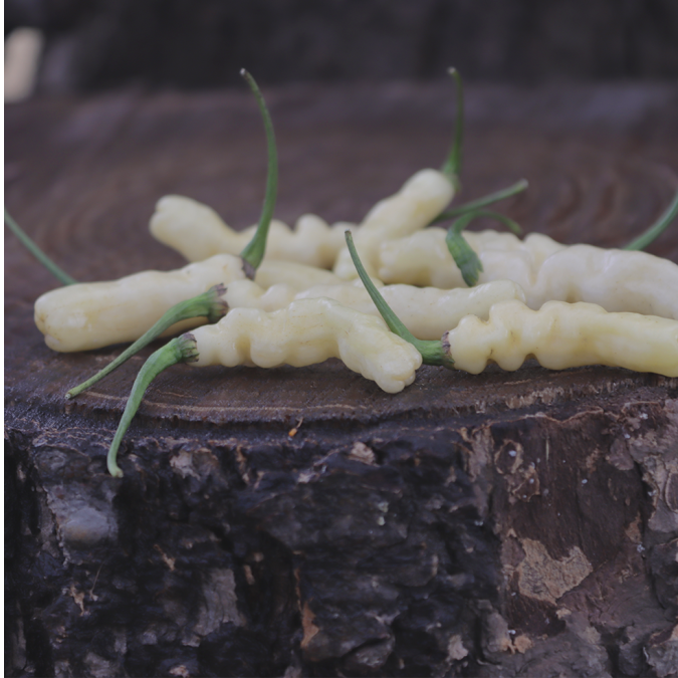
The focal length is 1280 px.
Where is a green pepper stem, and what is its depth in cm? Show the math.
Pixel: (271, 187)
Edges: (253, 78), (255, 269)
Span in pixels = √((255 − 253)² + (269 − 78)²) = 191 px
True span ≈ 4.2 cm
Depth = focal length × true span / span in pixels = 1280 × 4.2 / 191 = 28.1 cm
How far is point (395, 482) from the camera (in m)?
0.23
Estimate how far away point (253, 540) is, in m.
0.24
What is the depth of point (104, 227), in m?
0.36
